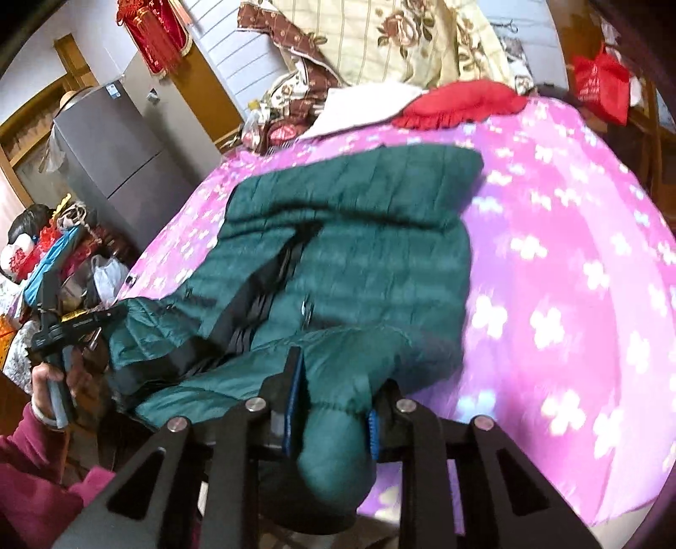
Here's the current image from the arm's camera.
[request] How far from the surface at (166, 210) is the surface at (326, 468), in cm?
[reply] 179.3 centimeters
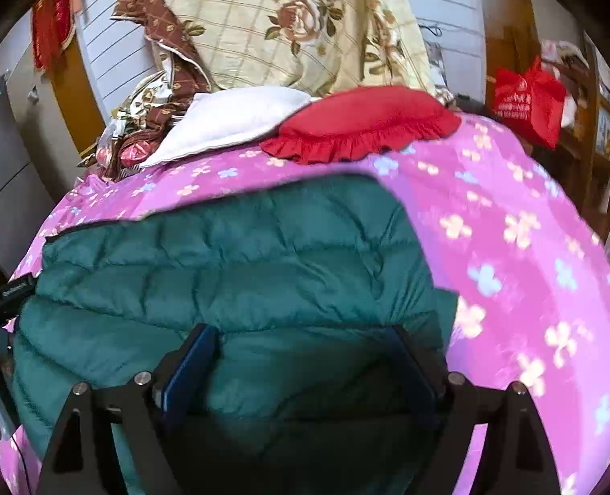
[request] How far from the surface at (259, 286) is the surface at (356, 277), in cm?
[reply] 5.0 centimeters
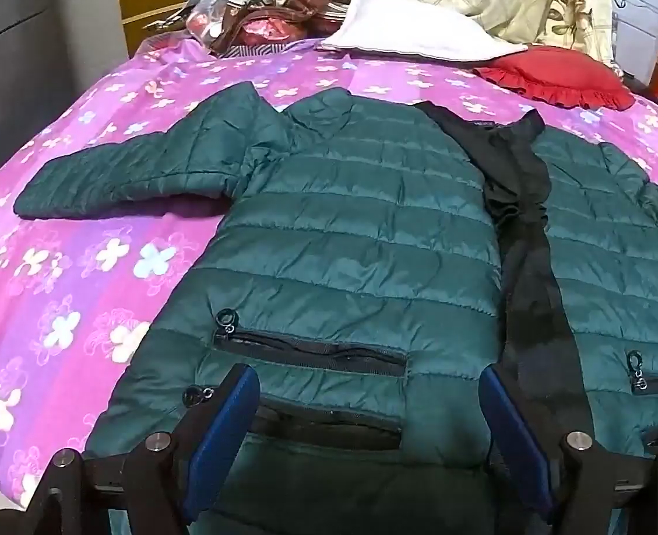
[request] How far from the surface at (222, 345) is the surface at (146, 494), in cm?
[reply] 14.7 centimeters
